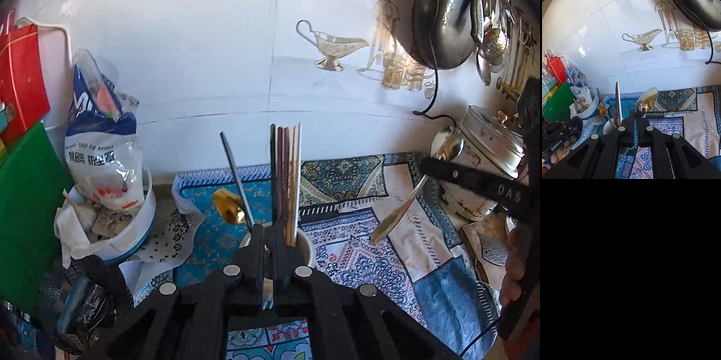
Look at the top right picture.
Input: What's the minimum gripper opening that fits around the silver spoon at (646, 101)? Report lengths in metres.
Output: 0.022 m
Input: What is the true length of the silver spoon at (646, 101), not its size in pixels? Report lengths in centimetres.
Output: 4.2 cm
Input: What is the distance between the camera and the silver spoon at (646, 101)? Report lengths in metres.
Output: 0.109 m
